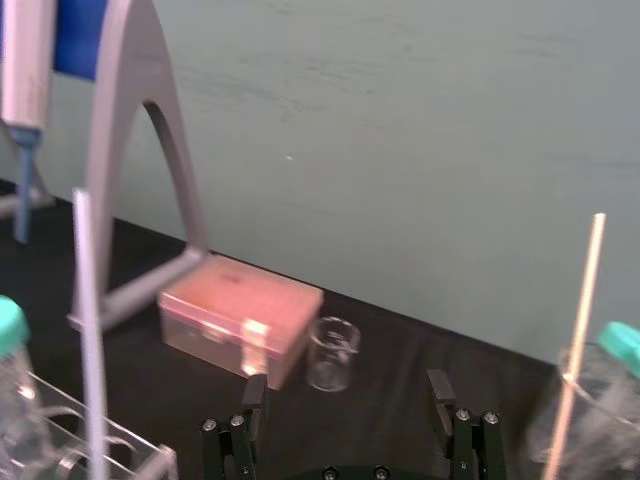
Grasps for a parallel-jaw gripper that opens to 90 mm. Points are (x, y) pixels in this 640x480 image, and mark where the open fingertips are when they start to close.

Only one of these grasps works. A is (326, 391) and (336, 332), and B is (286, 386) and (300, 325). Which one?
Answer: A

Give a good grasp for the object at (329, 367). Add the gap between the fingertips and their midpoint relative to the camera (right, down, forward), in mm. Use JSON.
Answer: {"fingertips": [[298, 379], [361, 348]], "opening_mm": 69, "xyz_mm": [7, 97, 328]}

